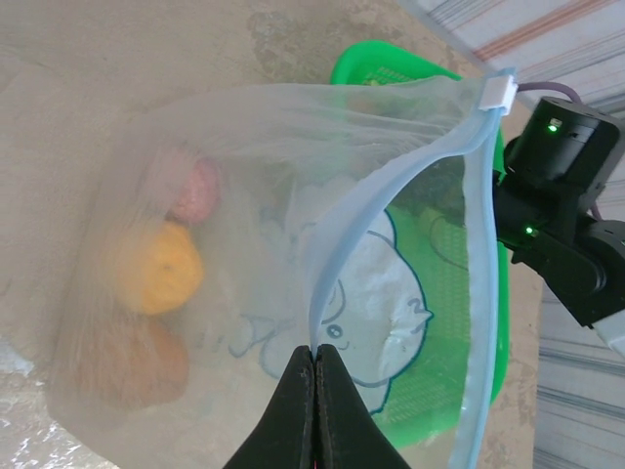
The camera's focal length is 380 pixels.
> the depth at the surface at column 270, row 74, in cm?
Approx. 39.8 cm.
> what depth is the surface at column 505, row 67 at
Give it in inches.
Approx. 26.6 in.
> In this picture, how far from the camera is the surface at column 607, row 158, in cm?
Approx. 28.4 cm.
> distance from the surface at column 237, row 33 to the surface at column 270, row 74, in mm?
Approx. 49 mm.
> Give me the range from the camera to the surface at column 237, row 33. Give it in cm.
Approx. 37.9 cm.
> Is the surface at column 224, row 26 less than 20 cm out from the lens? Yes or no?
No.
